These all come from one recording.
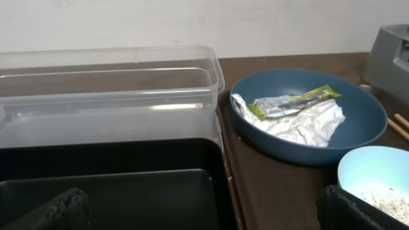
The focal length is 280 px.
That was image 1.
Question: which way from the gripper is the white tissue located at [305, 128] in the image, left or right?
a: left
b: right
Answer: b

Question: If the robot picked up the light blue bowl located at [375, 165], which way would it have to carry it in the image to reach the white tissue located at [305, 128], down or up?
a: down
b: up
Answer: b

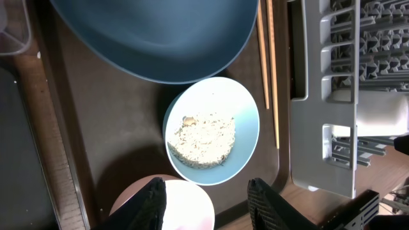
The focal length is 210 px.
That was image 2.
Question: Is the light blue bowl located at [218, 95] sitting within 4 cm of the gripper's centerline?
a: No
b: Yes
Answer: b

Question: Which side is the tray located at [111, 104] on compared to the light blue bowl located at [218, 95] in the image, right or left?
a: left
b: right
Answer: a

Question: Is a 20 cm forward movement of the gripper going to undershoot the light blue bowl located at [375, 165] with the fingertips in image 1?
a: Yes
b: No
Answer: b

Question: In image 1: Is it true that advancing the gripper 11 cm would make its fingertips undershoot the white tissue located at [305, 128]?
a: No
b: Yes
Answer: b

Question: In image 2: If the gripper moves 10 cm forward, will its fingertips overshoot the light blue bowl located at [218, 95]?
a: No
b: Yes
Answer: a

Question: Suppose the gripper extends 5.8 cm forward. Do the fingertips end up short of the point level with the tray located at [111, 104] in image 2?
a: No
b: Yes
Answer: b

